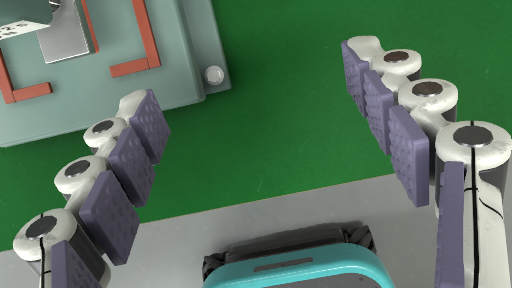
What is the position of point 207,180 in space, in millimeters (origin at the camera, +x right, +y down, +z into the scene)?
(-38, 29, 306)

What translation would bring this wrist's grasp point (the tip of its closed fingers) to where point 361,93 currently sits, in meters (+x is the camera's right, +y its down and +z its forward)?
(0.039, -0.003, -0.011)

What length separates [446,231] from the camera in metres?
0.07

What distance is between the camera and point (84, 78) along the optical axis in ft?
0.91

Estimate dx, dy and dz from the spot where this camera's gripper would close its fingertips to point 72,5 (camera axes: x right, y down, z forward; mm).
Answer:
(-93, -57, 53)

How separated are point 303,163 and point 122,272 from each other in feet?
3.40

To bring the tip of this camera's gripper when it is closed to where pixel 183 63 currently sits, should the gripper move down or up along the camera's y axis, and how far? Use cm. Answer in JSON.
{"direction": "up", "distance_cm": 4.1}

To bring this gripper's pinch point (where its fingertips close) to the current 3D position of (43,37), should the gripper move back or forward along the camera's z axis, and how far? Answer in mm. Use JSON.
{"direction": "forward", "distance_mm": 57}

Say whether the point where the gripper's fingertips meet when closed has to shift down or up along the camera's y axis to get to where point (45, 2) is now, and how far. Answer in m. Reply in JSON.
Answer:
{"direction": "up", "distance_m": 0.043}

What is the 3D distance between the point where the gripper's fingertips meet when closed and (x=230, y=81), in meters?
0.14

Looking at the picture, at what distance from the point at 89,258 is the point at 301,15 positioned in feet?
0.74

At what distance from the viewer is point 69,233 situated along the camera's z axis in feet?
0.32

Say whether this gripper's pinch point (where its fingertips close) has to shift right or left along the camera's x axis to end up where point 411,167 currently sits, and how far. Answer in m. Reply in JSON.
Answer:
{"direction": "right", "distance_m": 0.041}

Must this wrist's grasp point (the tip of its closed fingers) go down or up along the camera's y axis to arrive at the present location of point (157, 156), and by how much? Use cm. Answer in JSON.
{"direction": "down", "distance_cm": 1.9}

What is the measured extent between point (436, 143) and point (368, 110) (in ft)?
0.14

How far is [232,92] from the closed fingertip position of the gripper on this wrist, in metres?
0.15

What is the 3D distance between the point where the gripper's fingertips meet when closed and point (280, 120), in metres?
0.14

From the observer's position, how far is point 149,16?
0.27 meters

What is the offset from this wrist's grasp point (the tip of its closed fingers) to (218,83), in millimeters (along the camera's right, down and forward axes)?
(-26, -30, 135)

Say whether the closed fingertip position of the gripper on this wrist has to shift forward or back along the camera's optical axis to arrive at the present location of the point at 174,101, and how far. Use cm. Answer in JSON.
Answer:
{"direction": "forward", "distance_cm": 12.5}
